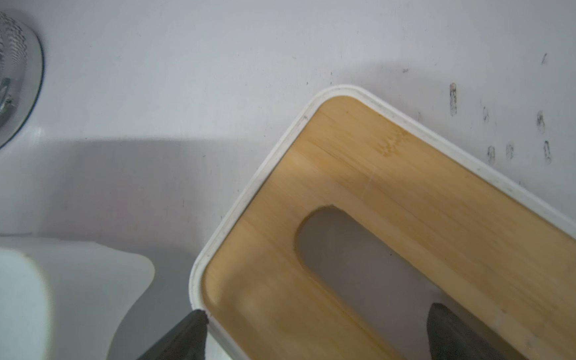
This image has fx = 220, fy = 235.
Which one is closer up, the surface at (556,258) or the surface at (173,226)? The surface at (556,258).
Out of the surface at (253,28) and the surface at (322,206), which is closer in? The surface at (322,206).
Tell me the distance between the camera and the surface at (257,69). 19 cm.
